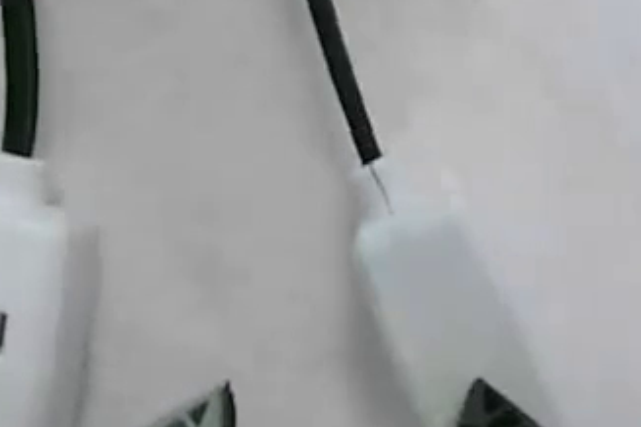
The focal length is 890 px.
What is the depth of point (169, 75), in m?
0.132
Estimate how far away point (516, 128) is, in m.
0.132
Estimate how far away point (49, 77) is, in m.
0.132
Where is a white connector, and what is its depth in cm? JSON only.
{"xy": [451, 333], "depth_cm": 13.8}
